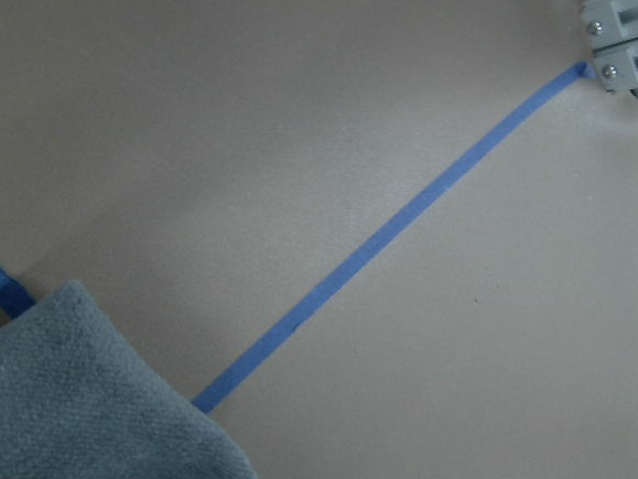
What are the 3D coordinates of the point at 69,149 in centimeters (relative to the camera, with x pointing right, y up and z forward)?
(-9.7, 3.5, 19.8)

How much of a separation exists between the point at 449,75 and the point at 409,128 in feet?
0.15

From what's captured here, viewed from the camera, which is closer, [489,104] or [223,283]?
[223,283]

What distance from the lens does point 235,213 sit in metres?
0.23

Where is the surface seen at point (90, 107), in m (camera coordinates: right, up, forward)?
(-0.090, 0.052, 0.201)

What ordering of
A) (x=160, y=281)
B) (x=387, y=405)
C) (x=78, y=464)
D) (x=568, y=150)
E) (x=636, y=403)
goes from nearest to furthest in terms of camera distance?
(x=78, y=464), (x=160, y=281), (x=387, y=405), (x=568, y=150), (x=636, y=403)

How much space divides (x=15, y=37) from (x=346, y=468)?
0.24 meters

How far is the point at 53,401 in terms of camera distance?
0.588 ft

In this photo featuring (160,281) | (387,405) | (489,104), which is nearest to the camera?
(160,281)

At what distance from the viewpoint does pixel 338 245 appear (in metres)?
0.26

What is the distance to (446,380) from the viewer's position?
0.30m

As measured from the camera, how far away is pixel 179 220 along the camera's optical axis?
0.22 meters

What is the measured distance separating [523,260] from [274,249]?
17.8cm

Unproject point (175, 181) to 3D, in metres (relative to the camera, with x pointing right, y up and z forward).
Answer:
(-0.061, 0.025, 0.219)

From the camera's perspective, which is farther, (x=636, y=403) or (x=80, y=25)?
(x=636, y=403)

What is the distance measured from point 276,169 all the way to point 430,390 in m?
0.16

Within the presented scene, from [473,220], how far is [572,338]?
0.13 m

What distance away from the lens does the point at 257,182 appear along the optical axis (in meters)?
0.24

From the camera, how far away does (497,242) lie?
1.048 ft

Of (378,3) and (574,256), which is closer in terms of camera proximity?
(378,3)

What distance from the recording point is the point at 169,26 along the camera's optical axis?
216mm

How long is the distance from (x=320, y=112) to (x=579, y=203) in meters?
0.21

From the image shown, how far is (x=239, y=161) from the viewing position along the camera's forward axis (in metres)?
0.23
